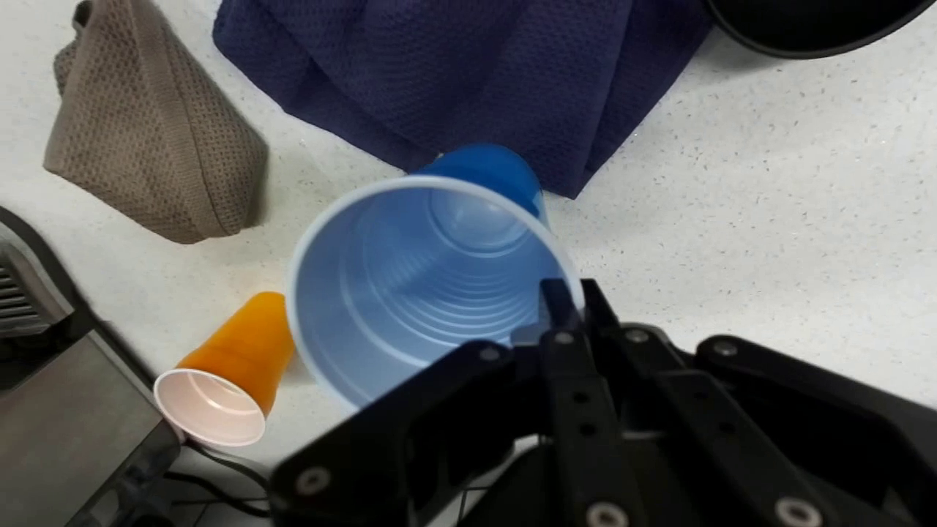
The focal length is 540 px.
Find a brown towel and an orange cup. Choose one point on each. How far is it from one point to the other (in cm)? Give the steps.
Brown towel: at (154, 145), depth ≈ 38.3 cm
Orange cup: at (255, 356), depth ≈ 42.7 cm
Offset across the image ≈ 16.7 cm
Depth offset = 42.7 - 38.3 = 4.4 cm
Distance = √(offset across the image² + depth offset²) = √(16.7² + 4.4²) = 17.3 cm
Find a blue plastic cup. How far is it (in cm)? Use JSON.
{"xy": [427, 255], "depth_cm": 24.3}
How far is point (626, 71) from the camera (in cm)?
32.5
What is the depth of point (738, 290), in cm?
42.8
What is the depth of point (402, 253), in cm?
22.9
